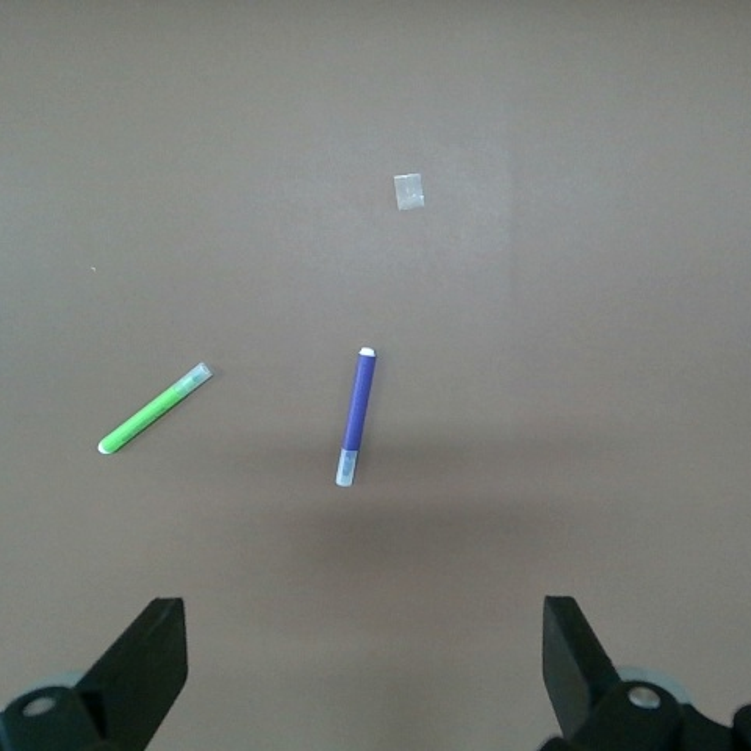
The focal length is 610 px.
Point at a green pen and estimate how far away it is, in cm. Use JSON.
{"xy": [174, 395], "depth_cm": 57.1}
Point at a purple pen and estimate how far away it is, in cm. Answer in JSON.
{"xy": [365, 359], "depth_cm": 56.1}
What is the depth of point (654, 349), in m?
0.554
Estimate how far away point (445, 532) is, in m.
0.585
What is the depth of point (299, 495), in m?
0.586
